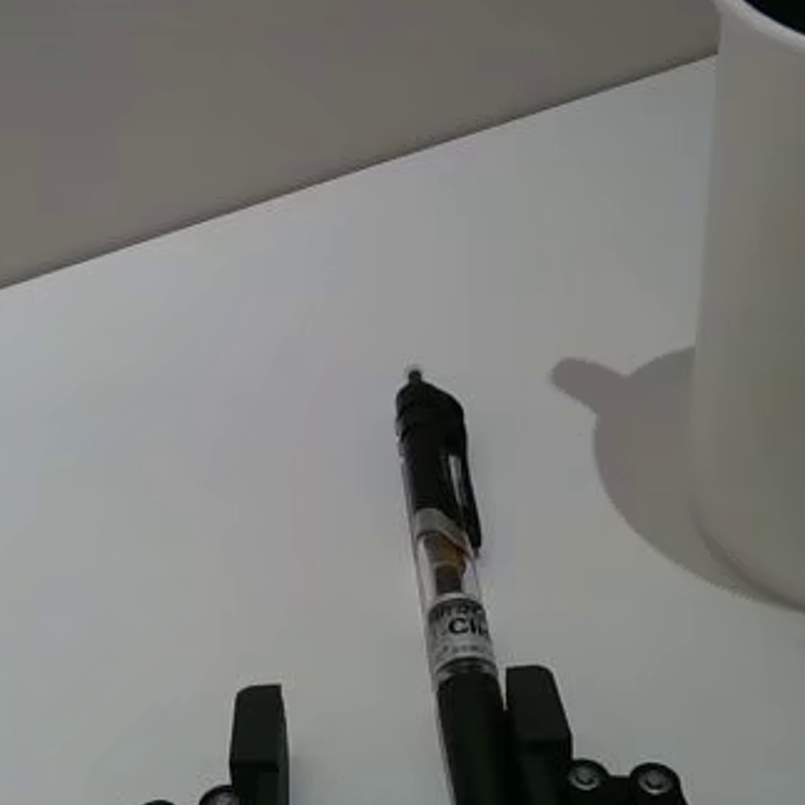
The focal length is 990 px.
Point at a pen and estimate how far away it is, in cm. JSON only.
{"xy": [432, 424], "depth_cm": 23.5}
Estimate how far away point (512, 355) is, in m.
0.28
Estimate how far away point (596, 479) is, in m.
0.24
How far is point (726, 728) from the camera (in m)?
0.19
